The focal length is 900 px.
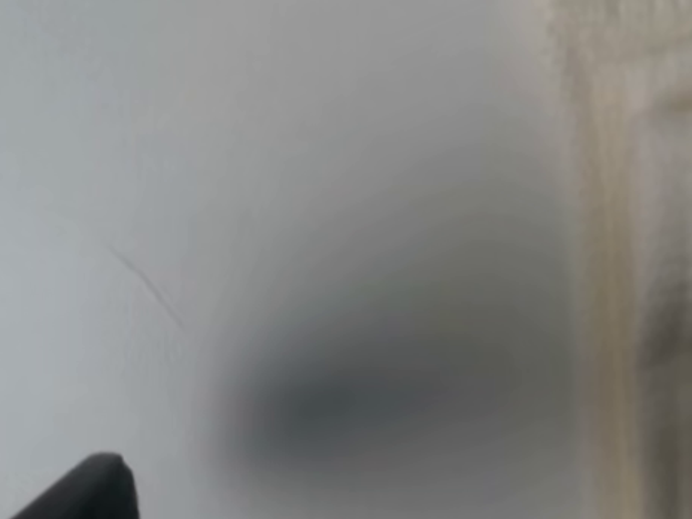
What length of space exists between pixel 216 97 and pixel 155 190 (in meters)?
0.016

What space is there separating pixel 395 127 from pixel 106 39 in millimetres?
41

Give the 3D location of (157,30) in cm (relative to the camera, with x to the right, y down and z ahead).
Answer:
(-2.6, -3.1, 12.5)

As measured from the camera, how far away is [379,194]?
128 millimetres

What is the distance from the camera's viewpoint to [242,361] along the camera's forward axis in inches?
5.31

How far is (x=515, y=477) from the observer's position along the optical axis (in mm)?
136

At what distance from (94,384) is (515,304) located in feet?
0.207

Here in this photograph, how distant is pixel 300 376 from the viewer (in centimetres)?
13.5

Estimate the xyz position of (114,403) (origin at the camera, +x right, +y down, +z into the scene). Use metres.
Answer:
(-0.034, 0.021, 0.138)

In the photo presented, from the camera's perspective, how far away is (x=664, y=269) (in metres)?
0.125

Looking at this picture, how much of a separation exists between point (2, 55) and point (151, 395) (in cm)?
5.2

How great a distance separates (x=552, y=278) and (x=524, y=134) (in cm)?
2.1

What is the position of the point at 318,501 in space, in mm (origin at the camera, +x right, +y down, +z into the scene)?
(-4, 37, 139)

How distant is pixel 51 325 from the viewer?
0.446 ft

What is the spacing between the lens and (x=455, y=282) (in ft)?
0.425

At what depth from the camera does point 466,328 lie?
13.1 centimetres

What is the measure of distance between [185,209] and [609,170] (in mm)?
60

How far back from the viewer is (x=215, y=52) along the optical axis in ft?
0.411
